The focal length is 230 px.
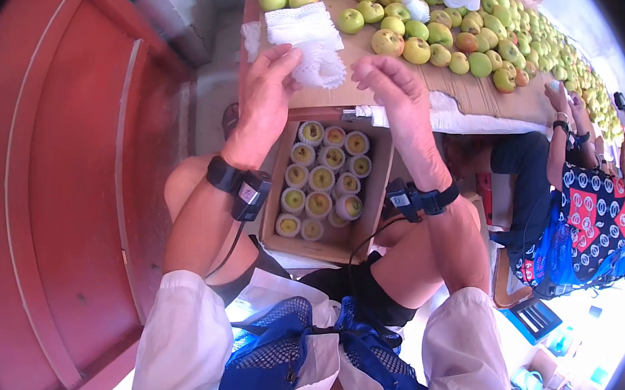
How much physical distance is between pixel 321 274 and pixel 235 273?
23.1cm

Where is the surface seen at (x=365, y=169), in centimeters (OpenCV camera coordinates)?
(16.9, -8.2, 72.4)

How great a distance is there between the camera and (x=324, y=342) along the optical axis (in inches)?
9.41

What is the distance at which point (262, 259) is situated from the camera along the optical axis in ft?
1.637

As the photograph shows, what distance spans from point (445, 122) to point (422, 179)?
0.232 m

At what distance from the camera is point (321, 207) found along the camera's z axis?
2.335ft

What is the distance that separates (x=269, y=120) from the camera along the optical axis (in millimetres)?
278

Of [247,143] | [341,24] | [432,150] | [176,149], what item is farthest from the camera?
[176,149]

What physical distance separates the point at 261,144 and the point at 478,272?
0.359 m

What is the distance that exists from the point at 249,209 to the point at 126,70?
571 millimetres

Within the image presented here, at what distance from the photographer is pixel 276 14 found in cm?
36.9

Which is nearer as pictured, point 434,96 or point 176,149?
point 434,96

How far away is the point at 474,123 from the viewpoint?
41.6 cm

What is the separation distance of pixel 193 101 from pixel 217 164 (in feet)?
2.291

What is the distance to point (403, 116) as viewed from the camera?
0.759 feet

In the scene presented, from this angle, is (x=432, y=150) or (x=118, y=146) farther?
(x=118, y=146)

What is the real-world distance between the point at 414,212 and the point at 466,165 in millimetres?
658

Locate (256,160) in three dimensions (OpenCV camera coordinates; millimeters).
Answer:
(-73, -46, 295)

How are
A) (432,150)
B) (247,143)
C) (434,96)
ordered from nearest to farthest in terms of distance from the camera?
(432,150), (247,143), (434,96)

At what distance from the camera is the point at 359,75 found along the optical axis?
25.0 centimetres

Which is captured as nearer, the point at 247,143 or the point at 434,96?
the point at 247,143

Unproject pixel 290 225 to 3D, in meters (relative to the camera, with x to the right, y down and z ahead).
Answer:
(-0.067, 0.095, 0.718)

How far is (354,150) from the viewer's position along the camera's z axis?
716 millimetres
